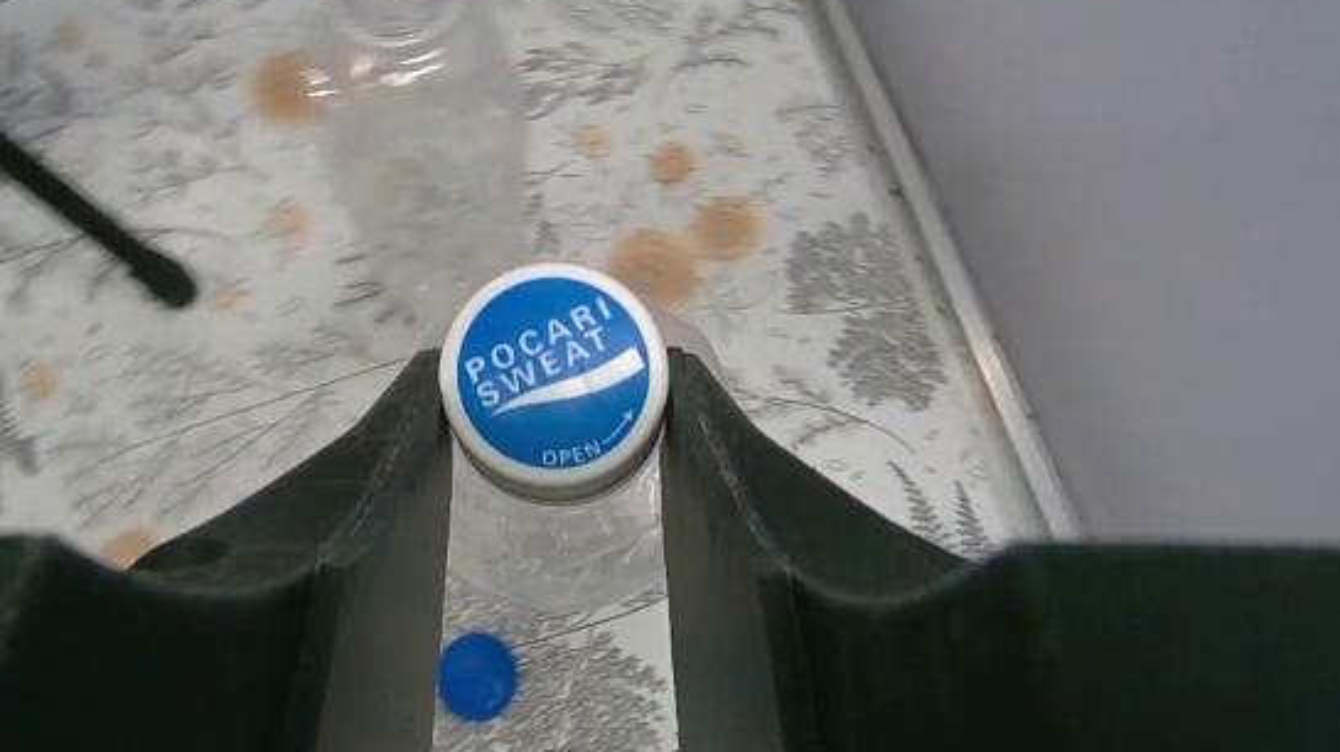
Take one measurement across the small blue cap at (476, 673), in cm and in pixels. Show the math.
Physical size ≈ 2.9 cm
Edges: (476, 632), (476, 718)
Size in pixels = 718 - 632 = 86 px
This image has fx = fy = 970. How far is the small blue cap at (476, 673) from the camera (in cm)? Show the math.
Depth = focal length * physical size / size in pixels = 970 * 2.9 / 86 = 32.7 cm
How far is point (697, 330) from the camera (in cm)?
40.9
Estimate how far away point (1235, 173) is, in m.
0.307
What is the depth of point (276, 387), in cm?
38.8
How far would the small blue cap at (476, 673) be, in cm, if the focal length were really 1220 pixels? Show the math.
Depth = focal length * physical size / size in pixels = 1220 * 2.9 / 86 = 41.1 cm
